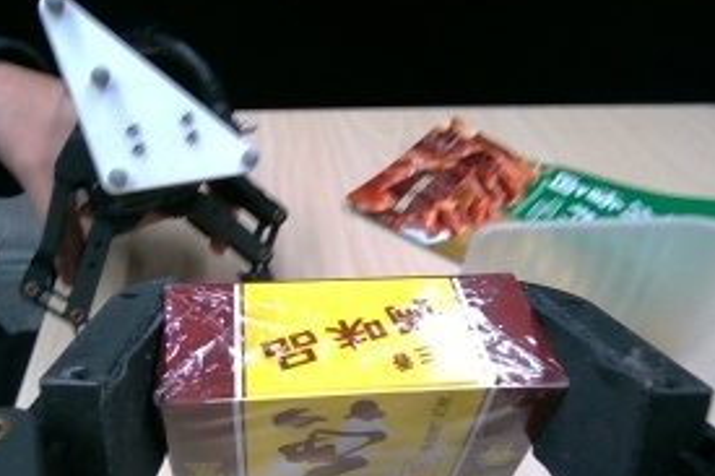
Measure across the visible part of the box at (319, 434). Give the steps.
Actual span ≈ 5.3 cm
Opposite edges: (168, 439), (537, 427)
Apparent span = sqrt((537 - 168)^2 + (439 - 427)^2) = 369 px
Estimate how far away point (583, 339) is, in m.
0.074
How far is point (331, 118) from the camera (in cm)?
51.9
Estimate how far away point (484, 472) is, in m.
0.089
